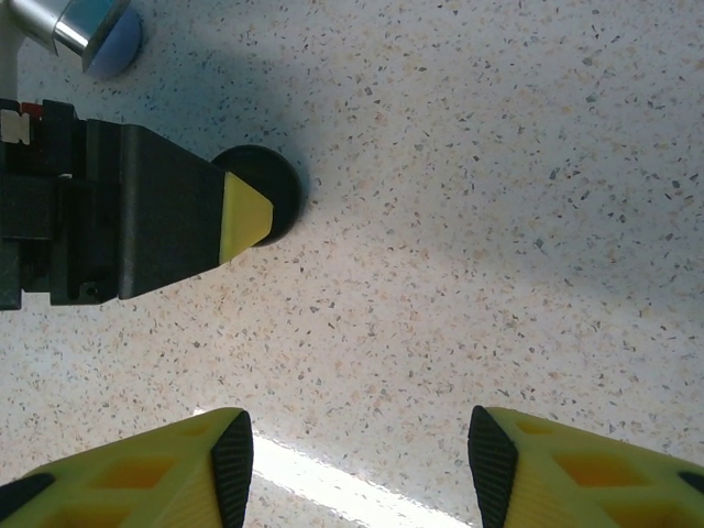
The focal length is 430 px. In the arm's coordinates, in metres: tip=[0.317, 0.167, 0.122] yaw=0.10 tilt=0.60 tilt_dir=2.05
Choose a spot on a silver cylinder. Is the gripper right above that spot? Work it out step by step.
Silver cylinder: pixel (75, 22)
Going straight down, the gripper lands at: (419, 364)
Offset right in the picture ≈ -0.097 m
Offset up in the picture ≈ 0.119 m
Picture right, in the arm's axes = (cos(yaw), sin(yaw)) = (cos(0.10), sin(0.10)) = (0.995, 0.100)
Picture up, in the arm's axes = (-sin(yaw), cos(yaw)) = (-0.100, 0.995)
Move = offset right × picture right + offset up × picture up = -0.097 × (0.995, 0.100) + 0.119 × (-0.100, 0.995) = (-0.108, 0.109) m
Goal = tip + move = (0.317, 0.167) + (-0.108, 0.109) = (0.209, 0.276) m
Length of the move = √((-0.108)² + 0.109²) = 0.153 m
Lined up (within 0.02 m)? 0.153 ≥ 0.02, so no
